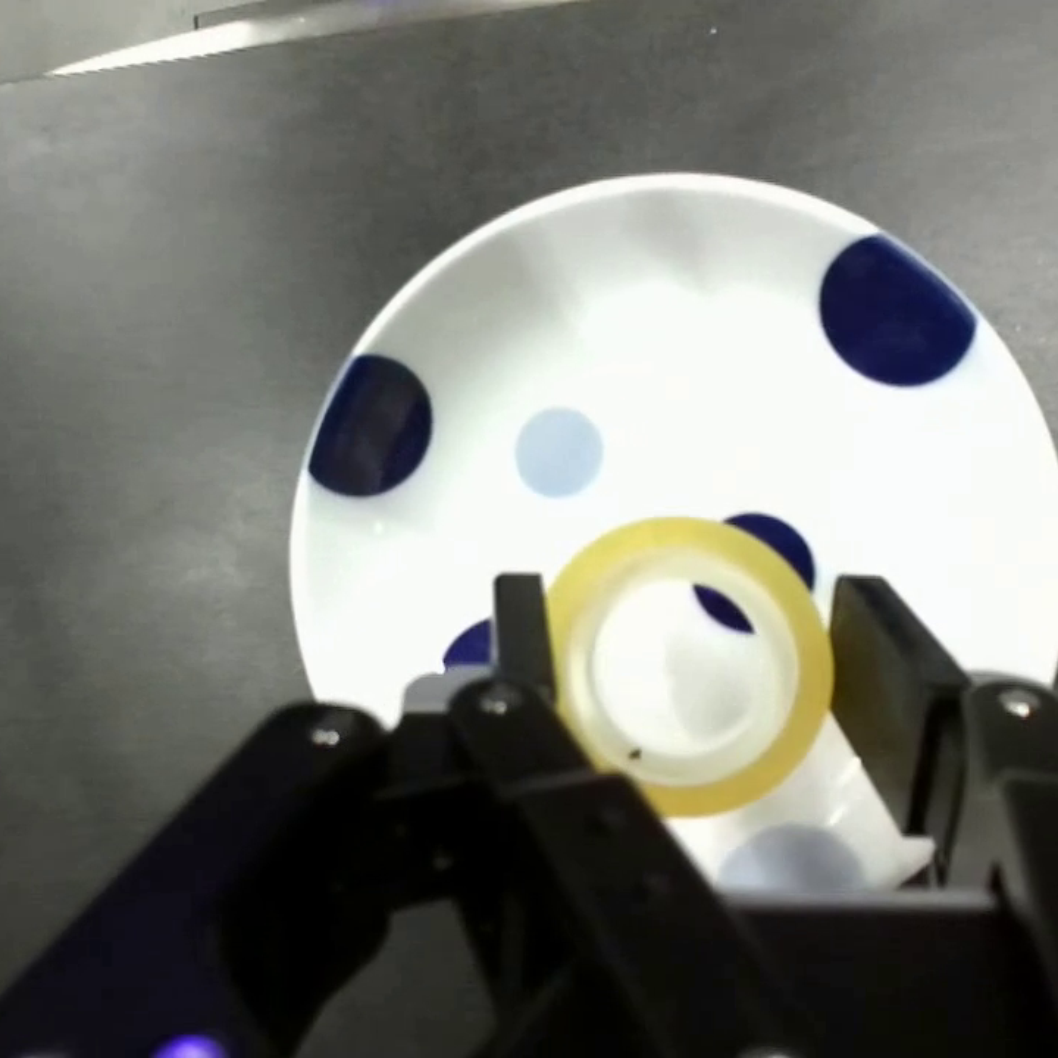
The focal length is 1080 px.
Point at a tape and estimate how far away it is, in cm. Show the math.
Pixel: (660, 548)
Edges: (677, 517), (709, 814)
Size in the image = sqrt((709 - 677)^2 + (814 - 517)^2) = 299 px
Actual size: about 4.8 cm
Distance = focal length * actual size / size in the image = 1080 * 4.8 / 299 = 17.3 cm
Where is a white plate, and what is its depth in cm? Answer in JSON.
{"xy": [673, 350], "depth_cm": 21.1}
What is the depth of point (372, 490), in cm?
21.7
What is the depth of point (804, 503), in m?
0.206
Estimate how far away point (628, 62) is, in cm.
22.5
